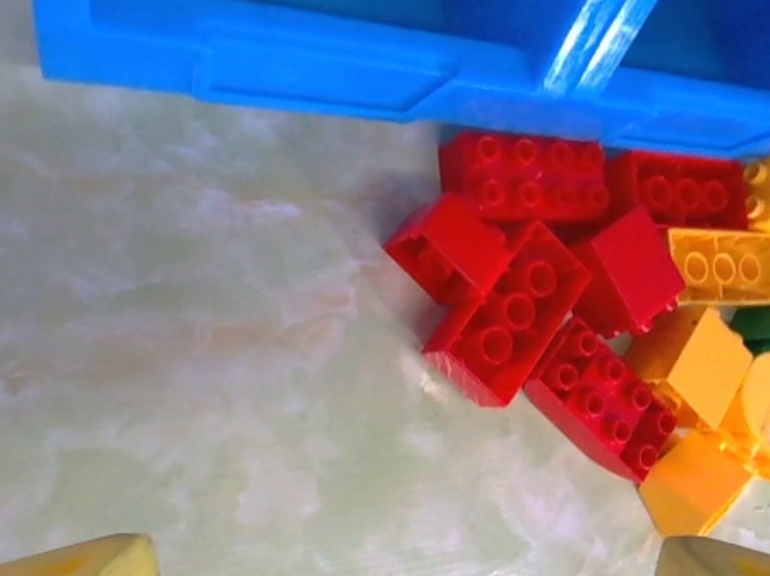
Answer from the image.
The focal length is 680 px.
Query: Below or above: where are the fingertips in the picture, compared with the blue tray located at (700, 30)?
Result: Below
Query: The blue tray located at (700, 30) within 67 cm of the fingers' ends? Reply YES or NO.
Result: YES
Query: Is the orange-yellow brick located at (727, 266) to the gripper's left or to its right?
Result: Right
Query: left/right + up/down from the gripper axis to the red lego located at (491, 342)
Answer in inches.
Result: 1.2 in to the right, then 2.1 in down
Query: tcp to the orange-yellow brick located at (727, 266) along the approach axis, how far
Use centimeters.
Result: 19.8 cm
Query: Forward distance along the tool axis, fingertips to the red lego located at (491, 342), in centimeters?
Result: 13.7 cm
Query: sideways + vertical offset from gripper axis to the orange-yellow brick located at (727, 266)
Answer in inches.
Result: 5.4 in to the right, then 2.0 in down
